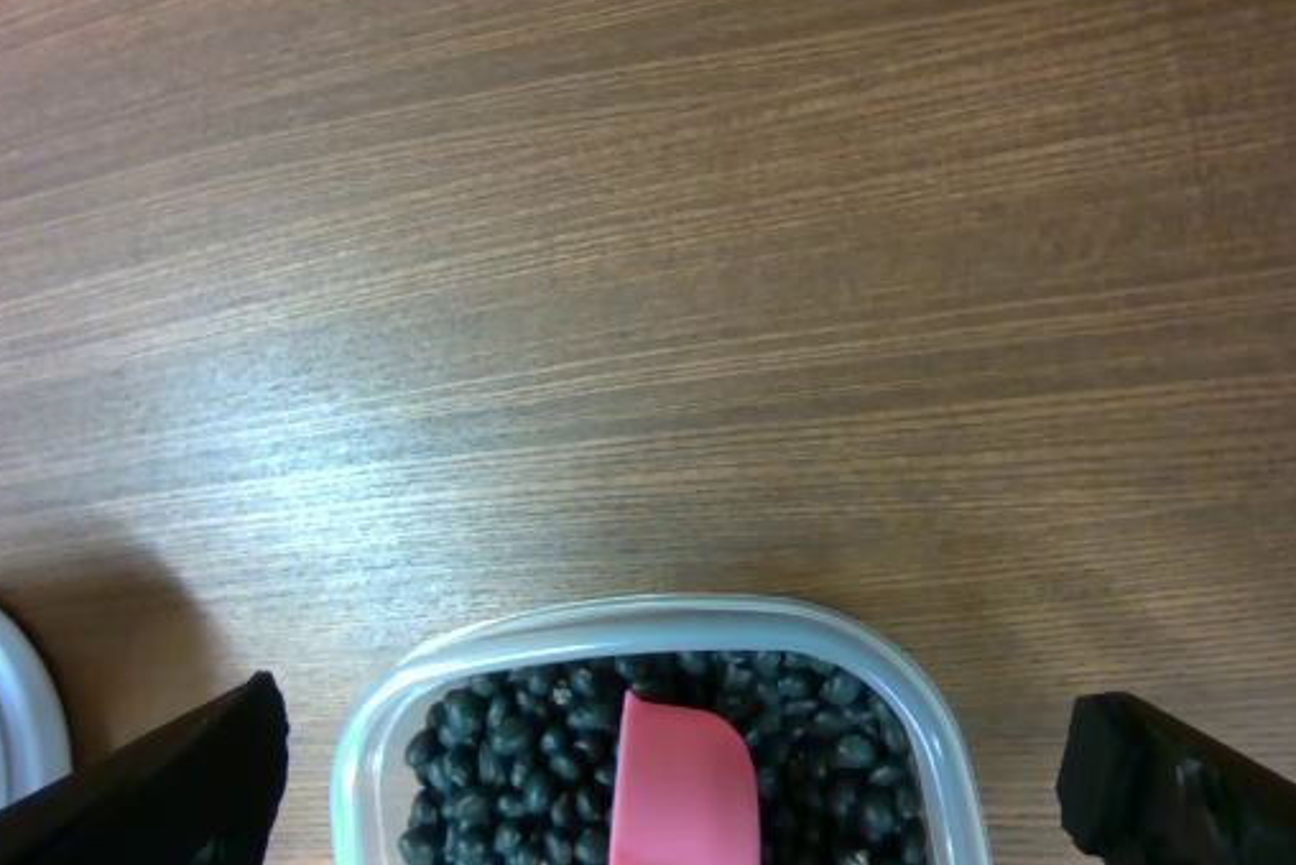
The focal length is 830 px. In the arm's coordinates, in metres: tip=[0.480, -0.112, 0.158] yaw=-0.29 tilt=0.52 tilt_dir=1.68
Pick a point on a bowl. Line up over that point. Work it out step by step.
Bowl: at (659, 621)
Where the gripper would land: (782, 599)
Offset right in the image ≈ -0.029 m
Offset up in the image ≈ -0.007 m
Image right, in the arm's axes = (cos(yaw), sin(yaw)) = (cos(-0.29), sin(-0.29)) = (0.958, -0.286)
Image up, in the arm's axes = (-sin(yaw), cos(yaw)) = (0.286, 0.958)
Move = offset right * image right + offset up * image up = -0.029 * (0.958, -0.286) + (-0.007) * (0.286, 0.958) = (-0.030, 0.002) m
New position = tip + move = (0.480, -0.112) + (-0.030, 0.002) = (0.450, -0.110) m
Length of the move = sqrt((-0.030)^2 + 0.002^2) = 0.030 m
Lined up already (within 0.02 m)? 0.030 >= 0.02, so no
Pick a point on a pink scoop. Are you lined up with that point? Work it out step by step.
Pink scoop: at (687, 787)
Where the gripper would land: (782, 599)
Offset right in the image ≈ -0.022 m
Offset up in the image ≈ -0.045 m
Image right, in the arm's axes = (cos(yaw), sin(yaw)) = (cos(-0.29), sin(-0.29)) = (0.958, -0.286)
Image up, in the arm's axes = (-sin(yaw), cos(yaw)) = (0.286, 0.958)
Move = offset right * image right + offset up * image up = -0.022 * (0.958, -0.286) + (-0.045) * (0.286, 0.958) = (-0.034, -0.037) m
New position = tip + move = (0.480, -0.112) + (-0.034, -0.037) = (0.446, -0.149) m
Length of the move = sqrt((-0.034)^2 + (-0.037)^2) = 0.050 m
Lined up (within 0.02 m)? 0.050 >= 0.02, so no
